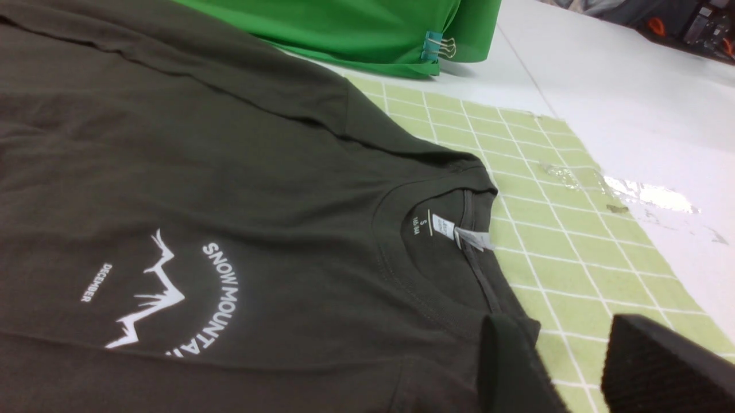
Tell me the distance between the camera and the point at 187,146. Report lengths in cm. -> 39.7
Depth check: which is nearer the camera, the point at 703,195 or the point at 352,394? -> point at 352,394
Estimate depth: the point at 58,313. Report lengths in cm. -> 25.7
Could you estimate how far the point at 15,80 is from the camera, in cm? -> 40.6
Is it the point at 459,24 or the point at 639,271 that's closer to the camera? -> point at 639,271
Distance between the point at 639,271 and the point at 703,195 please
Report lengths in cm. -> 23.6
